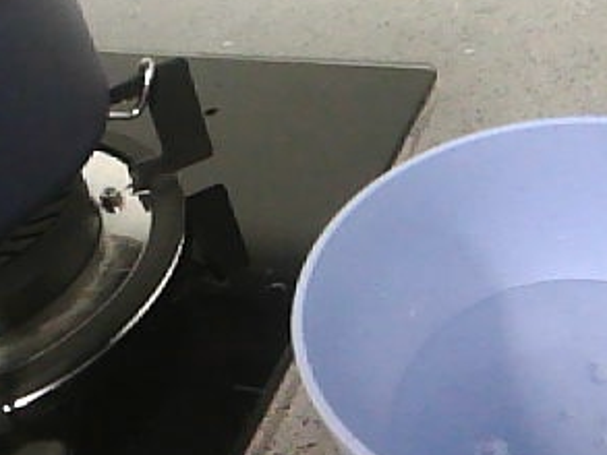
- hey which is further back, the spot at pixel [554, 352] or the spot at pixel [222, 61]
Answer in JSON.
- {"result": "spot at pixel [222, 61]"}
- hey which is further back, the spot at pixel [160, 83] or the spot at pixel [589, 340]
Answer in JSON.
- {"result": "spot at pixel [160, 83]"}
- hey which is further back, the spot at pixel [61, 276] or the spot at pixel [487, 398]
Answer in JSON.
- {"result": "spot at pixel [61, 276]"}
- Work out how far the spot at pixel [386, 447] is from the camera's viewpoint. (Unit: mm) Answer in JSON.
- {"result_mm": 292}
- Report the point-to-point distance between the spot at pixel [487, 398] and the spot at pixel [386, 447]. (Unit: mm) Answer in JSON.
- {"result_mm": 40}
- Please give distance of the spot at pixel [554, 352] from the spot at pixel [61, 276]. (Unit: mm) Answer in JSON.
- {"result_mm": 183}
